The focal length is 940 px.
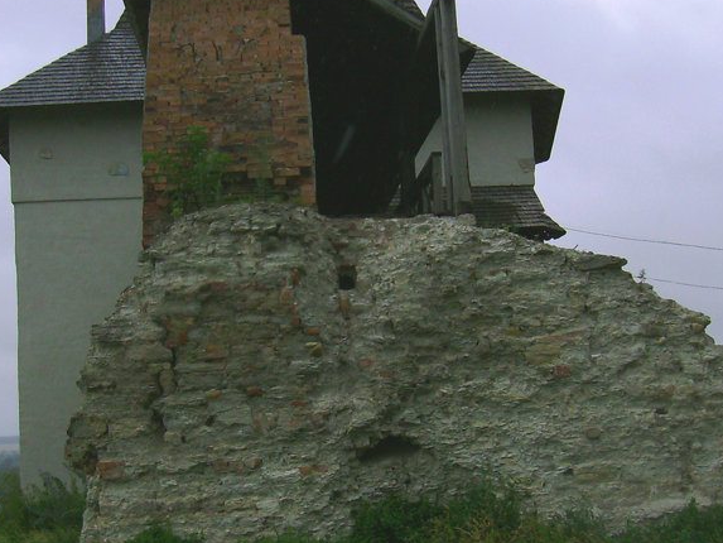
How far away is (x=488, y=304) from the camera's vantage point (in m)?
7.95

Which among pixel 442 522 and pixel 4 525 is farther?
pixel 4 525

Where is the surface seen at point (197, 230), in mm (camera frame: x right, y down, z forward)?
(-1407, -353, 7937)

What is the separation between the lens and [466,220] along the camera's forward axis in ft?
27.7

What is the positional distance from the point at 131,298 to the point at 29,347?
909cm

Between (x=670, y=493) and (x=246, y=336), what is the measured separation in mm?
3592

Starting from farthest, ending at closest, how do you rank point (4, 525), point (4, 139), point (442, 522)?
point (4, 139) > point (4, 525) > point (442, 522)

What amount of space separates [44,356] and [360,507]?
1012 cm

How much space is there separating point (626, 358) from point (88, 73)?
12.4 meters

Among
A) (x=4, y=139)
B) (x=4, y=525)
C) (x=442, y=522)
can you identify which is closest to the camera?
(x=442, y=522)

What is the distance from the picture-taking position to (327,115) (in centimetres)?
1344

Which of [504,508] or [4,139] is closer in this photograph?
[504,508]

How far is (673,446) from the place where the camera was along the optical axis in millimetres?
7629

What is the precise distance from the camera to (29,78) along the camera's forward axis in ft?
55.6

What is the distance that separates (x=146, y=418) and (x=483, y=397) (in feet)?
9.05

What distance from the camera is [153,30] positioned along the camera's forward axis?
936 cm

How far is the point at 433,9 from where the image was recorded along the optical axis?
33.0 ft

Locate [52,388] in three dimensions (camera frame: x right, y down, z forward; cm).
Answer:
(-529, 199, 1577)

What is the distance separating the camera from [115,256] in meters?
16.4

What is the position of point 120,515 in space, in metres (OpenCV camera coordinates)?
(-1.89, 1.91, 7.26)

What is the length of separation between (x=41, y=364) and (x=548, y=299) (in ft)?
35.4

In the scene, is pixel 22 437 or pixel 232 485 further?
pixel 22 437

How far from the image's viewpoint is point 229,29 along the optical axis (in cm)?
943
